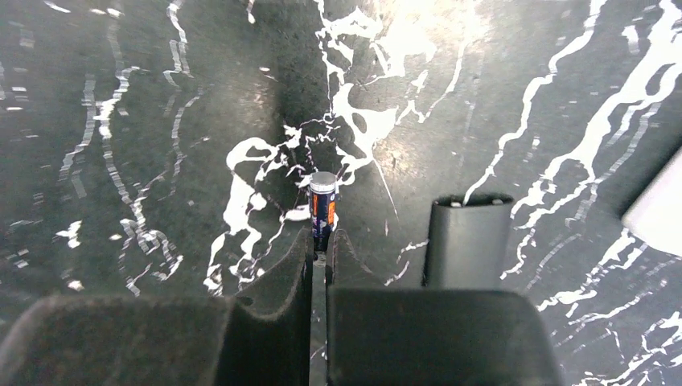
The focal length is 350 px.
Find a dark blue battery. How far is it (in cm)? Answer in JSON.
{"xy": [322, 178], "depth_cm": 12.7}
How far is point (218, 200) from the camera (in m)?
0.161
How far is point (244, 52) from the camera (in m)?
0.130
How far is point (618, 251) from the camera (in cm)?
18.8
